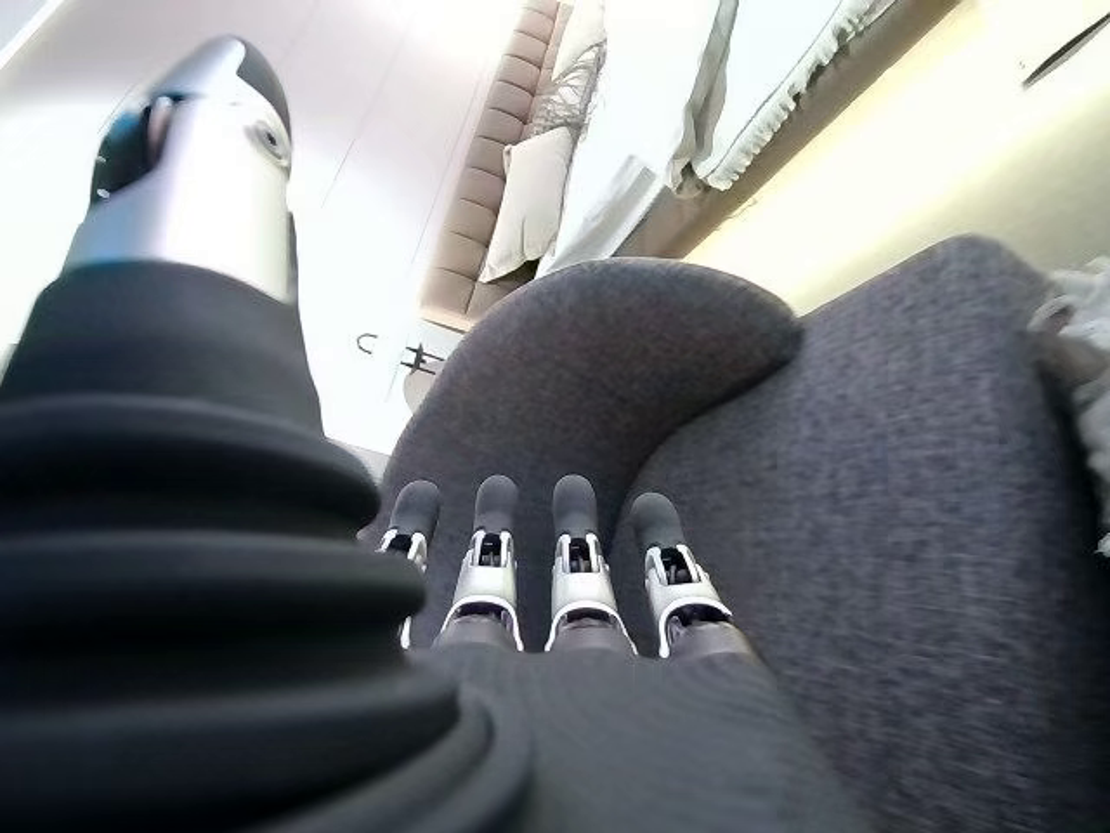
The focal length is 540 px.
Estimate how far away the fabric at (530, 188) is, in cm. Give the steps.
Real span ≈ 57.1 cm
Edge pixels: (515, 267), (542, 134)
Span in the image = √((542 − 515)² + (267 − 134)²) = 136 px
Distance = focal length × real span / span in the image = 540 × 57.1 / 136 = 226.7 cm
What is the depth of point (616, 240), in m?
1.83
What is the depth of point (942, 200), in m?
0.97
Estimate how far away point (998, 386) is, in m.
0.41
